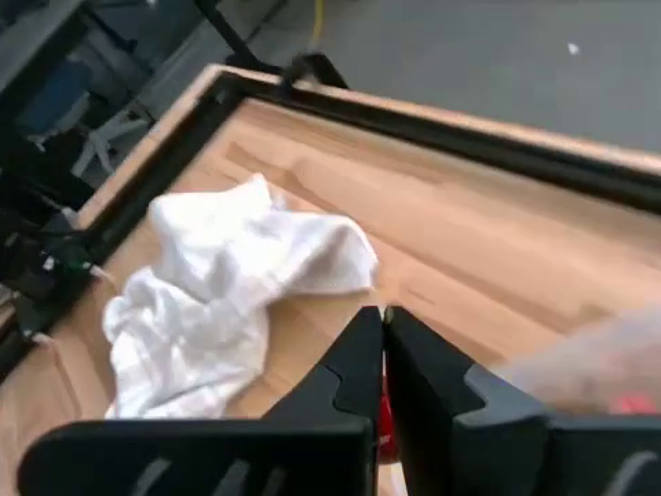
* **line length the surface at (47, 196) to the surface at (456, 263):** 100 cm
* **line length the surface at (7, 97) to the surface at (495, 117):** 141 cm
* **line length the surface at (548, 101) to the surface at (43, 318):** 154 cm
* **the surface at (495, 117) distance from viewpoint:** 157 cm
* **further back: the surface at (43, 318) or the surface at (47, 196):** The surface at (47, 196)
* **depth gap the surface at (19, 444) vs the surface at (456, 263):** 16 cm
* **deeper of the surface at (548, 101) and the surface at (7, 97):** The surface at (548, 101)
